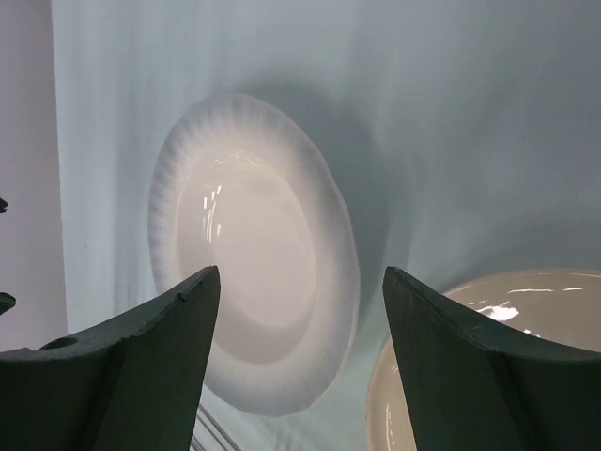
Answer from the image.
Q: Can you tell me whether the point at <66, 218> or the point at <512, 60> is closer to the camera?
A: the point at <512, 60>
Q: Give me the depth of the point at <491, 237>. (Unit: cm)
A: 17.2 cm
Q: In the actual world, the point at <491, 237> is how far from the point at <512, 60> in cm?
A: 7.8 cm
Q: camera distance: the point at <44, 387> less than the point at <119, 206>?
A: yes
